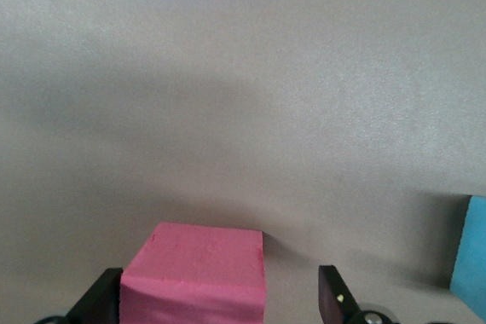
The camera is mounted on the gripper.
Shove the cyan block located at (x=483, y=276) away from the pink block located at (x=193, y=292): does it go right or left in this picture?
right

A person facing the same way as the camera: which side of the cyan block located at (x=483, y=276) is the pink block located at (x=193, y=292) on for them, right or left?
left

